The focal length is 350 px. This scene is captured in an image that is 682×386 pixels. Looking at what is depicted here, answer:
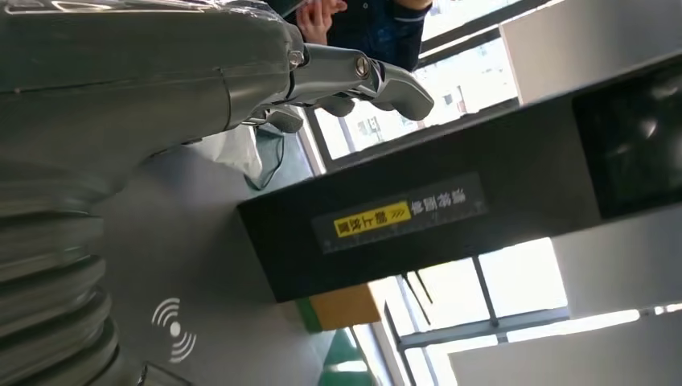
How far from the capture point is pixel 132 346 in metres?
0.27
